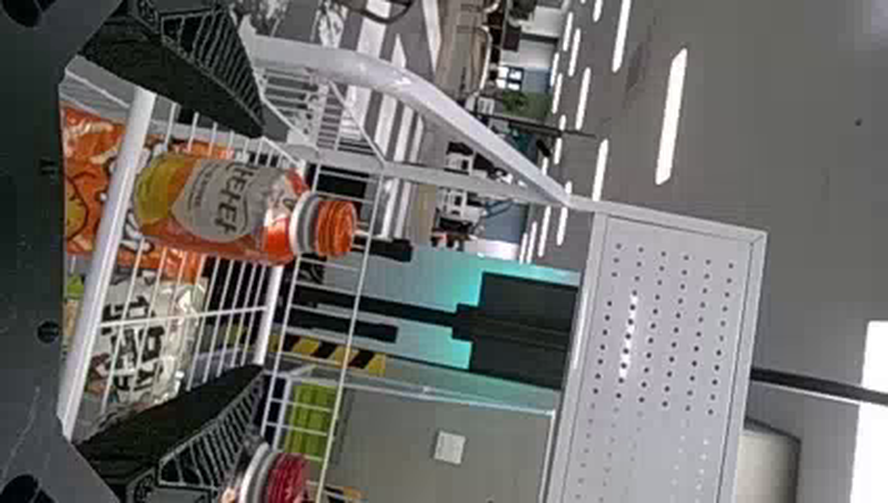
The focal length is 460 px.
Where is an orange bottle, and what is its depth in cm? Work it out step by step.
Location: (227, 208)
Edges: (134, 193), (355, 230)
Apparent size = √((355 - 134)² + (230 - 193)²) = 224 px
Actual size ≈ 13.6 cm
Distance = focal length × actual size / apparent size = 460 × 13.6 / 224 = 27.9 cm
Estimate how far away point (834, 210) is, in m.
2.085
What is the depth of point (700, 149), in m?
3.549
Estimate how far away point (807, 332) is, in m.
2.112
